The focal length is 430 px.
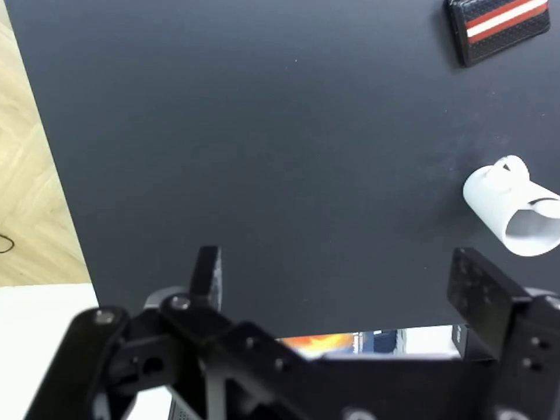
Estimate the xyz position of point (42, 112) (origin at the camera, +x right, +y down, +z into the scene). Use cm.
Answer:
(-32.4, -13.3, 56.9)

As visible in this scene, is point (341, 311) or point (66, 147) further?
point (341, 311)

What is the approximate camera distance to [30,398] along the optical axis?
1.13 m

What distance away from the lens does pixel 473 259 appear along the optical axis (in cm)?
14.8

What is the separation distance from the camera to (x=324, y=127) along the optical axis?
1.986ft

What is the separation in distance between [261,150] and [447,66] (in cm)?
27.1

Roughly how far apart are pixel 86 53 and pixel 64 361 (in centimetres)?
54.8

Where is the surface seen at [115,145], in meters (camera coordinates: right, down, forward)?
(-0.233, -0.092, 0.596)

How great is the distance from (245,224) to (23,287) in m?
1.32

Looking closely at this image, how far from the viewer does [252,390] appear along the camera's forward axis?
8.2 centimetres

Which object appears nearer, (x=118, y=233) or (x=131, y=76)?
(x=131, y=76)

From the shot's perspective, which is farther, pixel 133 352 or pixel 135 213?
pixel 135 213

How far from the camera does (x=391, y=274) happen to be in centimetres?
72.6

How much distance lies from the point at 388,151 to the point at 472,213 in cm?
17.8

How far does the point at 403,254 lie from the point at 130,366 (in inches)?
25.50

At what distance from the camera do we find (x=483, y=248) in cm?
71.6

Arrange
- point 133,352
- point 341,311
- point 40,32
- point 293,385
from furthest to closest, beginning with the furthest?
point 341,311 → point 40,32 → point 133,352 → point 293,385

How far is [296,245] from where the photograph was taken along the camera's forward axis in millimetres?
689

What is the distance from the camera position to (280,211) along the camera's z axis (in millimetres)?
659

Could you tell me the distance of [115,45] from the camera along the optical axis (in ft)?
1.77

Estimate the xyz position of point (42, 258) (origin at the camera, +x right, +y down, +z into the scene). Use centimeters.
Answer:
(-88.9, 18.0, 155.6)

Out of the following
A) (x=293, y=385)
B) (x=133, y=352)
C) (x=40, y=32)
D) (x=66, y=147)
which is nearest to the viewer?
(x=293, y=385)

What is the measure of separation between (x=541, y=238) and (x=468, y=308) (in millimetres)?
512
